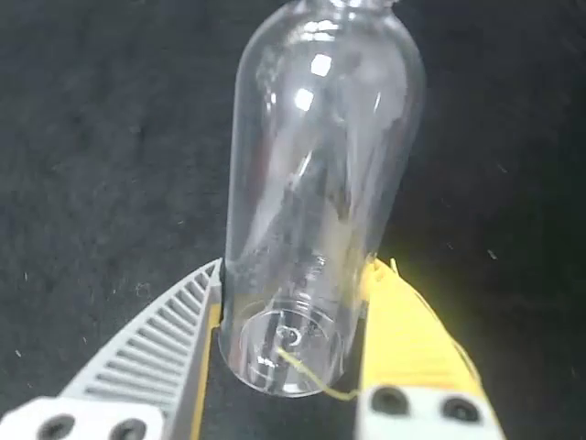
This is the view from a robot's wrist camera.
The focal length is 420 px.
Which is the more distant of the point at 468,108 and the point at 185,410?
The point at 468,108 lies farther out.
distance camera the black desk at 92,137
181 millimetres, roughly.
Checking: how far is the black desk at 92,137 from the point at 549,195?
Best guess: 186 millimetres.
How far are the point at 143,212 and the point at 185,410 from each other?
Around 115 millimetres, point to point.
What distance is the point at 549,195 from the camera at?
Maybe 157 millimetres.
